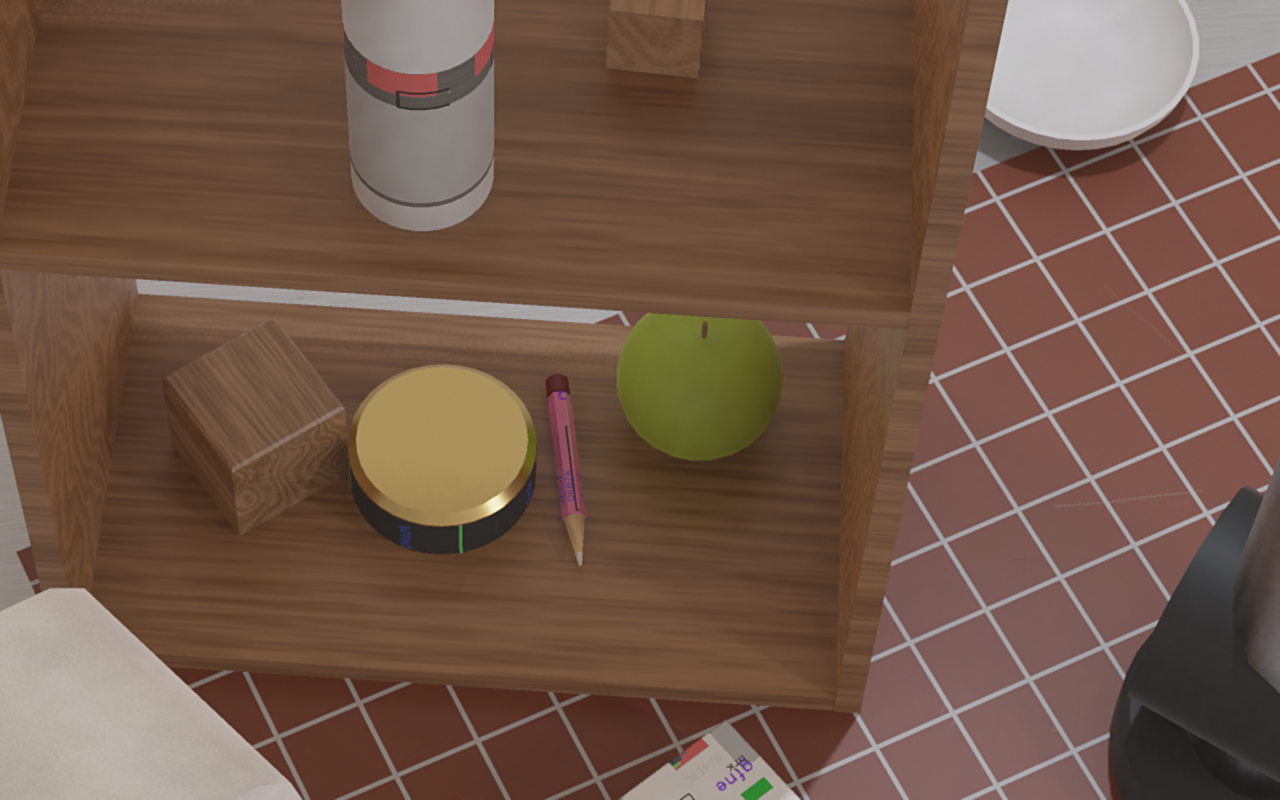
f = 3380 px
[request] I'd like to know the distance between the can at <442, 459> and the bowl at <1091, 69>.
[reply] 0.41 m
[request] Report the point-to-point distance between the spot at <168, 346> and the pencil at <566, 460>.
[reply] 0.20 m
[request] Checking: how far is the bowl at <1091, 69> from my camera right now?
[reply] 1.70 m
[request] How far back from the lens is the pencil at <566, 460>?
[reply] 1.54 m
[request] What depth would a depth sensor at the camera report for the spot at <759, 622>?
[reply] 1.51 m
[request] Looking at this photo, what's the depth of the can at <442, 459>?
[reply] 1.51 m
